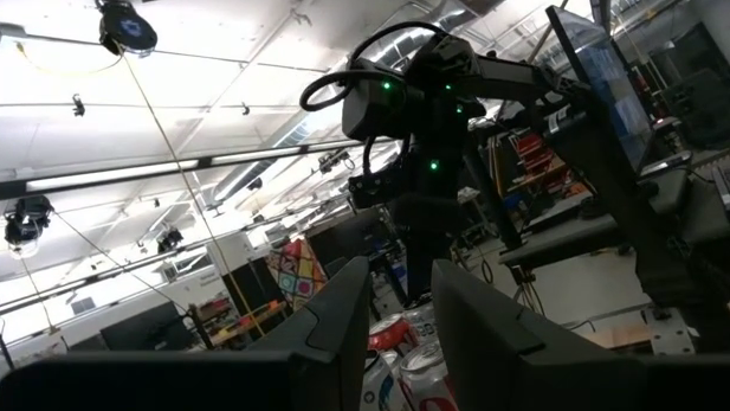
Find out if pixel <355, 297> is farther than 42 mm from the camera yes
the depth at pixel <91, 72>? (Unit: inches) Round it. Roughly 102 in from the viewpoint.
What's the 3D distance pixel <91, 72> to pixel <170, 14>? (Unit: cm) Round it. Just about 68 cm.
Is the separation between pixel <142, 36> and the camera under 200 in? yes
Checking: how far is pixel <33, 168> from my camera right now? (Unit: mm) Maybe 3035 mm.
